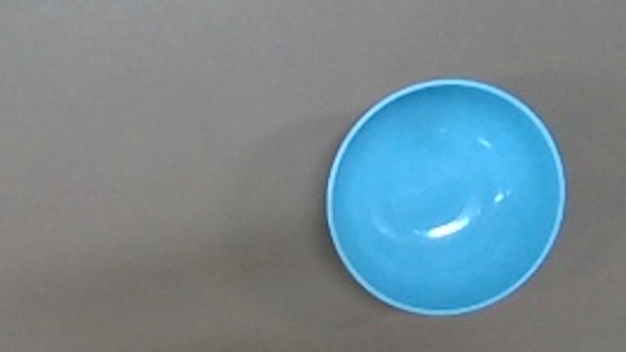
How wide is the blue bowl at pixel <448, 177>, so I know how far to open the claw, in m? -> Roughly 0.134m.
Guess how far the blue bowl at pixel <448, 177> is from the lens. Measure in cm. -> Roughly 54.7cm.
